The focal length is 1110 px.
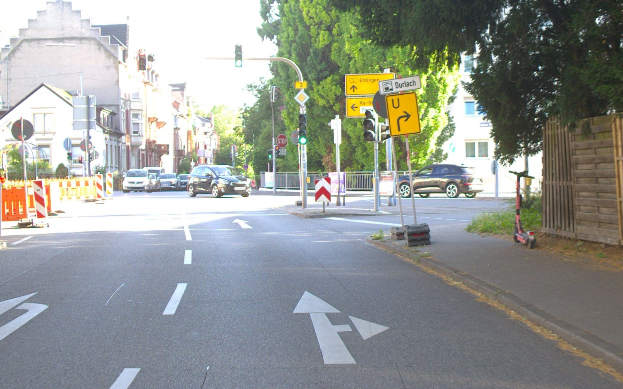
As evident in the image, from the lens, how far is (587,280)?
1231 centimetres

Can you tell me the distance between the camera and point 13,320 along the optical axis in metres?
10.2

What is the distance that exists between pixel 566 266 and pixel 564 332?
4057 millimetres

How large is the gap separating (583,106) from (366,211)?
1524 centimetres

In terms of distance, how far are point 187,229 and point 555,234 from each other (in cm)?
826

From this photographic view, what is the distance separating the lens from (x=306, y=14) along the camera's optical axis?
66.7m

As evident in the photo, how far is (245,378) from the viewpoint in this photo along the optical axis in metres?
7.64

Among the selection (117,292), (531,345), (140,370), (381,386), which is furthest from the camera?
(117,292)

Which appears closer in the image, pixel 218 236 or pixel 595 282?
pixel 595 282

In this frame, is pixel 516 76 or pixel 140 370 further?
pixel 516 76

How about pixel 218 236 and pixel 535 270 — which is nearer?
pixel 535 270

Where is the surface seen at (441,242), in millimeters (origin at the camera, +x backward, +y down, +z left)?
(-17761, 830, -2113)

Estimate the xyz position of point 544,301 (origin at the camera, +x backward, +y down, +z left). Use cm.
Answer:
(-1094, 108, -231)

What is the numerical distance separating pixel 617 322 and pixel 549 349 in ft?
3.34

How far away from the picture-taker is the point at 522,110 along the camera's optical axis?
61.4 ft

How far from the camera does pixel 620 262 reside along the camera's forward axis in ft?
44.9

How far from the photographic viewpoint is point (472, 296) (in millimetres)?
11973

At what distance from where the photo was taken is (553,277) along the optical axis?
41.3 feet

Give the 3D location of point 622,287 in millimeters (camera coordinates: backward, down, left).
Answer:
(-11446, 991, -3224)

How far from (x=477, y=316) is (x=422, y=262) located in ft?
17.6

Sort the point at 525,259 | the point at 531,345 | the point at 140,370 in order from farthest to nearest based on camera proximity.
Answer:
the point at 525,259
the point at 531,345
the point at 140,370

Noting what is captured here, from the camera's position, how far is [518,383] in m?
7.43

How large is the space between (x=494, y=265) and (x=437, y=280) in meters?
1.08
